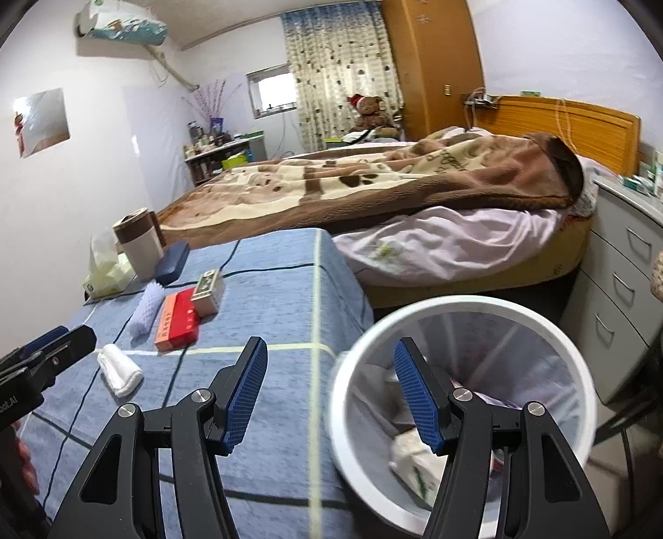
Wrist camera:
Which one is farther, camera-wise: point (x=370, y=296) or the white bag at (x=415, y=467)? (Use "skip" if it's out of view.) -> point (x=370, y=296)
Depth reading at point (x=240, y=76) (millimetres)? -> 2098 millimetres
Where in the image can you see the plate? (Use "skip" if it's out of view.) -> skip
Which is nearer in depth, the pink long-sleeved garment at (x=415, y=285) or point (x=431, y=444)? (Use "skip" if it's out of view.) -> skip
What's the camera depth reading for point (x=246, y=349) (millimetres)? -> 102 millimetres
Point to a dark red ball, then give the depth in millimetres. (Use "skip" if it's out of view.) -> skip
